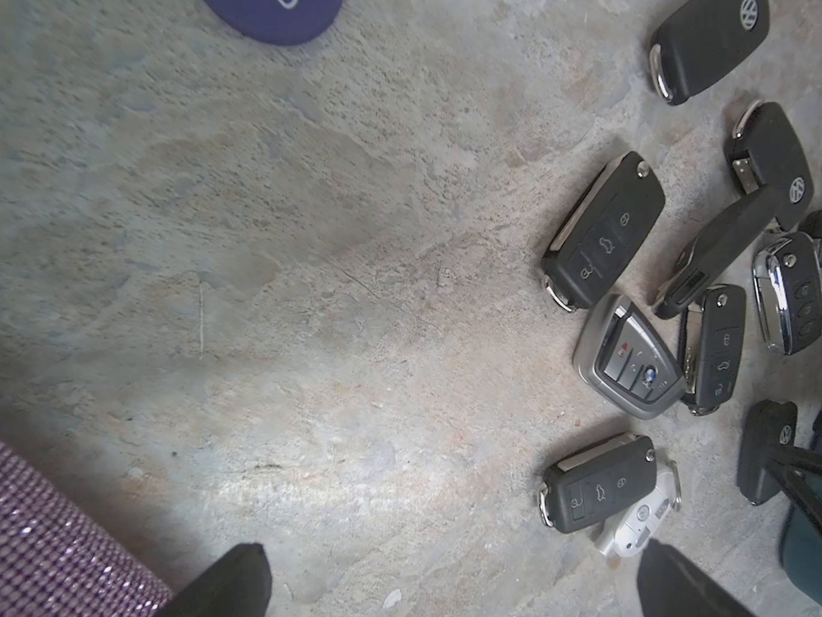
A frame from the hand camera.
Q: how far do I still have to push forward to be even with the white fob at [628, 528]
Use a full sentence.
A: Depth-wise, along the approach, the white fob at [628, 528] lies in front of the fingers by 85 mm.
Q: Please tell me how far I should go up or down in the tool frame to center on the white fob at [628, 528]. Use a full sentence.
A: The gripper's vertical error to the white fob at [628, 528], expressed in its own frame, is 100 mm down.
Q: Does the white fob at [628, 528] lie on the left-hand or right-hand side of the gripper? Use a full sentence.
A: From the hand's current position, the white fob at [628, 528] is to the right.
